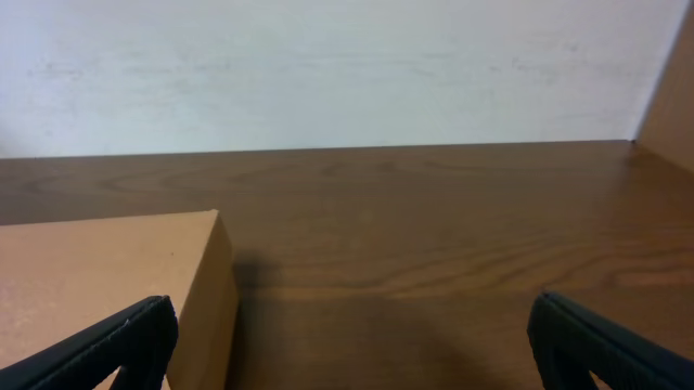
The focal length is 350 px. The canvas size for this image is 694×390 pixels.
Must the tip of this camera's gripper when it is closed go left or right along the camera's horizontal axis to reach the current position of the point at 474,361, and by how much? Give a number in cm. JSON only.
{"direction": "right", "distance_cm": 10.0}

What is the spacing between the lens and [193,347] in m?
0.194

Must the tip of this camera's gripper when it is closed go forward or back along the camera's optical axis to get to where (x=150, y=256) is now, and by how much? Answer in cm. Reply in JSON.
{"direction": "forward", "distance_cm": 12.7}

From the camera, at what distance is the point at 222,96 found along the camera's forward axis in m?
0.576

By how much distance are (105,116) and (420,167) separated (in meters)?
0.527

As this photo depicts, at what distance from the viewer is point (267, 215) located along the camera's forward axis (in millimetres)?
445

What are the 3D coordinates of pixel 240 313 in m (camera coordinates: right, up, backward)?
(-0.092, -0.107, -0.311)

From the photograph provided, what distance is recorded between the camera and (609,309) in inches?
12.15

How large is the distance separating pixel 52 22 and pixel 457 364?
2.247ft

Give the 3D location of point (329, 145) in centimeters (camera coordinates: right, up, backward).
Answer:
(-2.6, 8.5, -62.6)

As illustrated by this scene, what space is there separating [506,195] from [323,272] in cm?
28.4

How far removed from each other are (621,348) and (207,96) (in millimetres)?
608

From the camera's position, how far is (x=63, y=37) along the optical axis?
52.2cm

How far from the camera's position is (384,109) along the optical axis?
597mm

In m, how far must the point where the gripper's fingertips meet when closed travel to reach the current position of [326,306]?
0.233

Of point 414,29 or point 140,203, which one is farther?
point 414,29

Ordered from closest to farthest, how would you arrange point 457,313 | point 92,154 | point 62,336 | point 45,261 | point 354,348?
point 62,336 < point 45,261 < point 354,348 < point 457,313 < point 92,154

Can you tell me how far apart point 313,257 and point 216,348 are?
152 mm

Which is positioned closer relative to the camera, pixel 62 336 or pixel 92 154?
pixel 62 336

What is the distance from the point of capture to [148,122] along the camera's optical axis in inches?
23.31

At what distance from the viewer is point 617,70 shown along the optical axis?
577 mm

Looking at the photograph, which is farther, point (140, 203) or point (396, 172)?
point (396, 172)

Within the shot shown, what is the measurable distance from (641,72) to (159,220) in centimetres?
74.1

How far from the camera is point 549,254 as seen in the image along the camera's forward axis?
37.4cm

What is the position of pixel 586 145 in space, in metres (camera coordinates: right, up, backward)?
(0.433, 0.086, -0.624)

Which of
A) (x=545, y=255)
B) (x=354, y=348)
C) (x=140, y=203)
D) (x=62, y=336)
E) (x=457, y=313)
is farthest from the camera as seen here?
(x=140, y=203)

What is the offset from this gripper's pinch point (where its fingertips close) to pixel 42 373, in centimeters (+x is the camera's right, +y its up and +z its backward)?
(-4.8, 0.6, 3.9)
